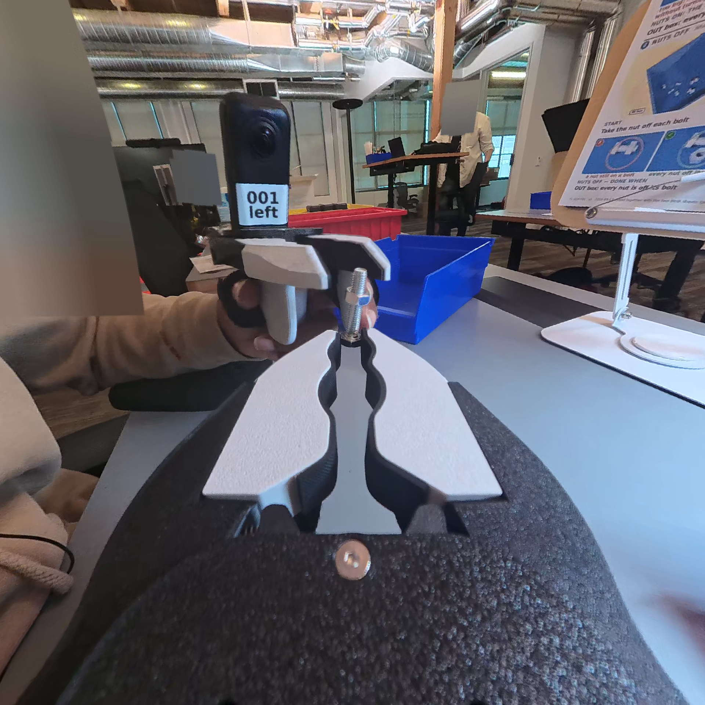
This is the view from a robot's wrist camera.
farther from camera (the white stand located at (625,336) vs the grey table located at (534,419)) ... The white stand.
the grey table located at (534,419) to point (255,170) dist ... 319 mm.
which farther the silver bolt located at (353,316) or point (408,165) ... Point (408,165).
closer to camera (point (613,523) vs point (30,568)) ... Point (30,568).
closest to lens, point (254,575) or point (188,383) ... Point (254,575).
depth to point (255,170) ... 212 mm.
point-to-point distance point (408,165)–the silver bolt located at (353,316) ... 3698 mm.
